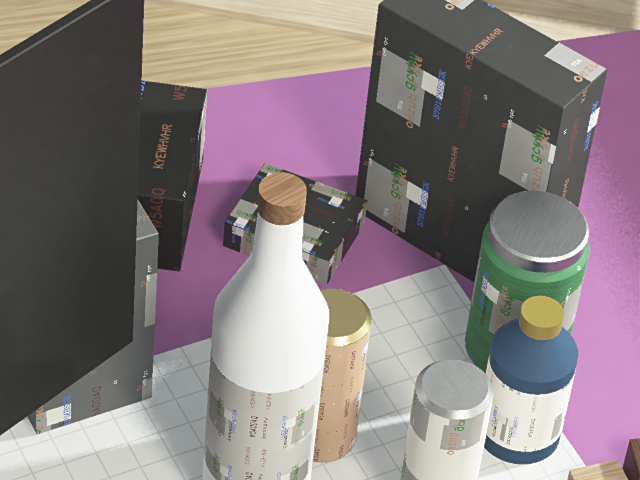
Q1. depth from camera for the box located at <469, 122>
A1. 6.1 feet

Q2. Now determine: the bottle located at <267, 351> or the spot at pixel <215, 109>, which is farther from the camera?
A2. the spot at pixel <215, 109>

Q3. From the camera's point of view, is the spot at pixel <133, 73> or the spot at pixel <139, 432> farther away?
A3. the spot at pixel <139, 432>

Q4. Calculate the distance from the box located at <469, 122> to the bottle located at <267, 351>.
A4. 1.0 feet

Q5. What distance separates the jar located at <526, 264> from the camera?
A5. 5.9 feet

